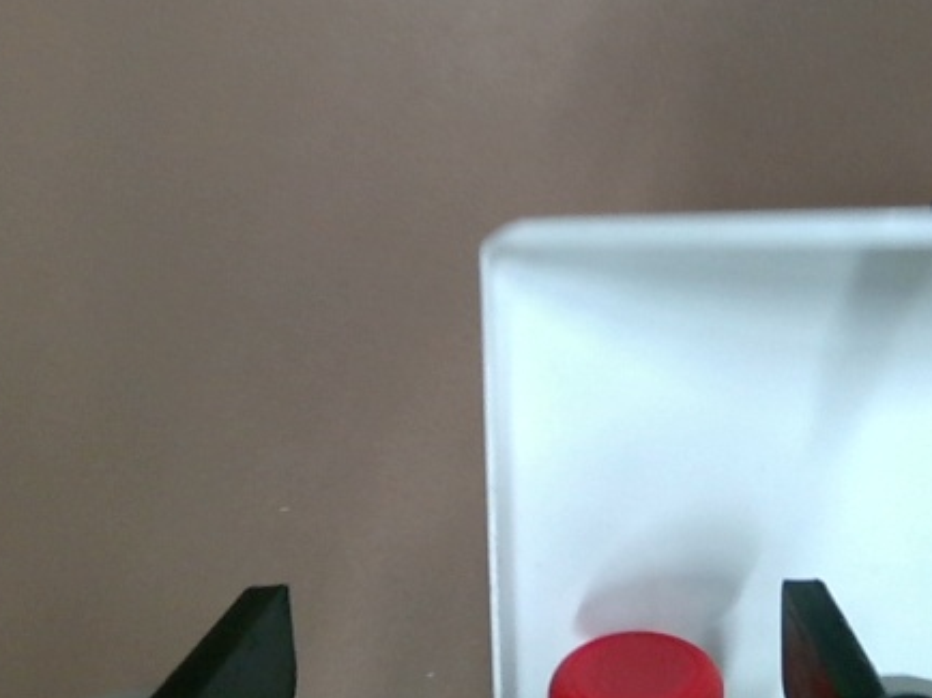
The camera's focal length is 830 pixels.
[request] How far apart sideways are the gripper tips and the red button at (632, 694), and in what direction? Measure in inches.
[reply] From here, 0.8 in right.
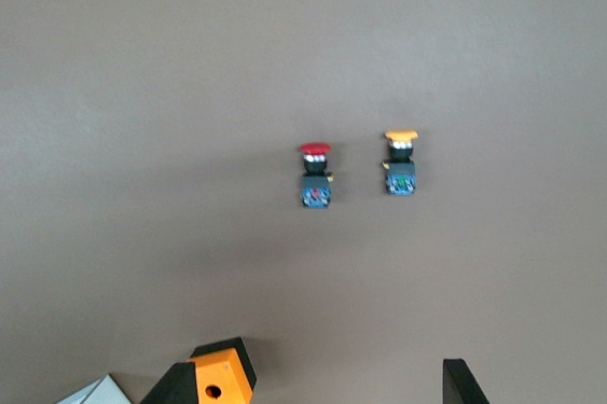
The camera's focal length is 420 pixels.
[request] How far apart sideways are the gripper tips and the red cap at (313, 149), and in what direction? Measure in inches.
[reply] From here, 1.1 in left.
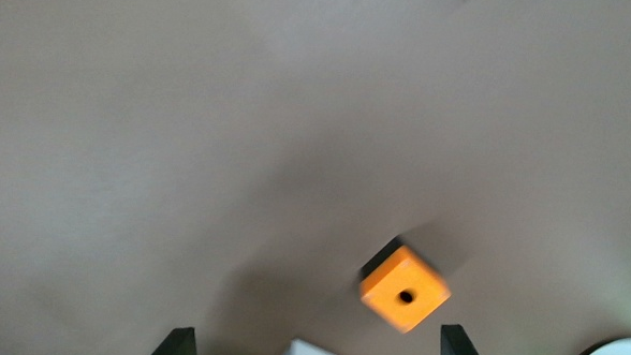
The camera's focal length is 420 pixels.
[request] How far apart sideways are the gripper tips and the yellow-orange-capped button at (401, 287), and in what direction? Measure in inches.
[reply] From here, 3.2 in right.
